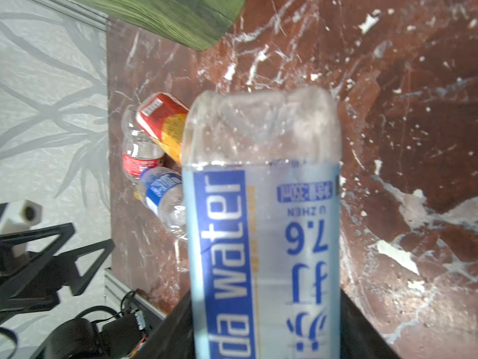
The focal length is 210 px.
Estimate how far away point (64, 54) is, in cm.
61.1
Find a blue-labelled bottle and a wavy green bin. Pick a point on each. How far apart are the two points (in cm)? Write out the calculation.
Blue-labelled bottle: at (261, 150), depth ≈ 6.1 cm
Wavy green bin: at (191, 15), depth ≈ 22.7 cm
Offset in the image plane ≈ 17.4 cm
Depth offset = 22.7 - 6.1 = 16.6 cm
Total distance = √(offset in the image plane² + depth offset²) = √(17.4² + 16.6²) = 24.0 cm
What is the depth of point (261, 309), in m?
0.063
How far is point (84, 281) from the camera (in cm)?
30.9
